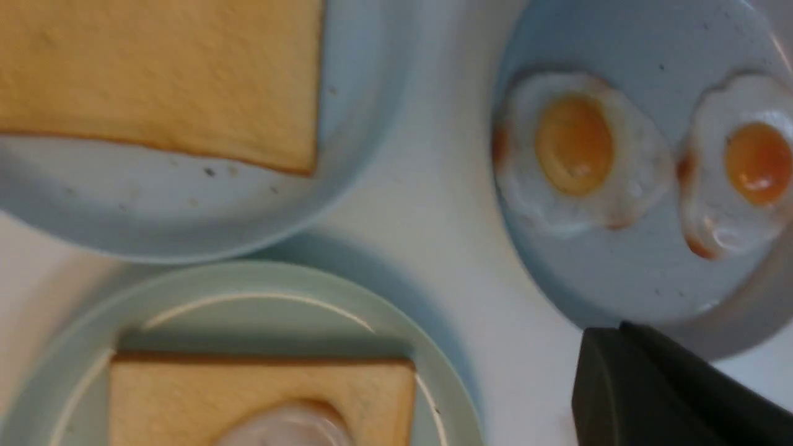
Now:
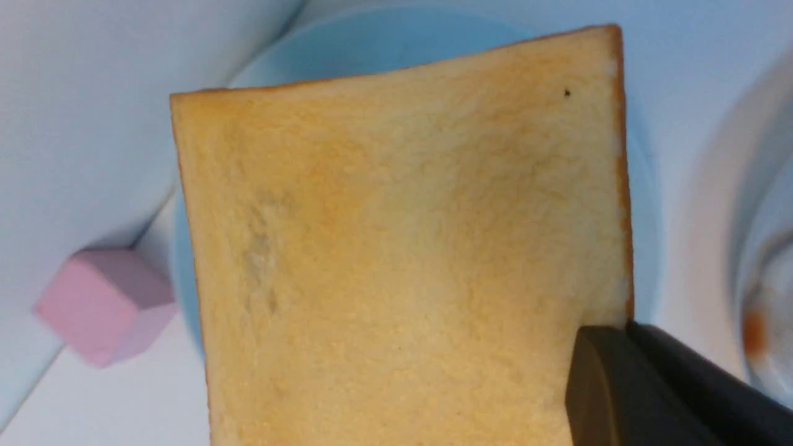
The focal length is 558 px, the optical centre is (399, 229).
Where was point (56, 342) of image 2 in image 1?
out of view
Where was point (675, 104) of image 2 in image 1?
out of view
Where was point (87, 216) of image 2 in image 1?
out of view
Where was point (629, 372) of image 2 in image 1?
on the gripper
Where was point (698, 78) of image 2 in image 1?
out of view
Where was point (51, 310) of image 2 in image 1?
out of view
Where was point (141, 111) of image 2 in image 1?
out of view
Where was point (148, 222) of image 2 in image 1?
out of view
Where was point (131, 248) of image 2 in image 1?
out of view
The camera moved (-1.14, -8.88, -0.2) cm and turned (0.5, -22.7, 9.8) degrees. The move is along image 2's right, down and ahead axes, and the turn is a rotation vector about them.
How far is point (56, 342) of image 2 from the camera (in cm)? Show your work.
Match in image 1: out of view, so can't triangulate
Depth ≈ 26.2 cm
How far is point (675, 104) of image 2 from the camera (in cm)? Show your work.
Match in image 1: out of view, so can't triangulate
Depth ≈ 21.9 cm
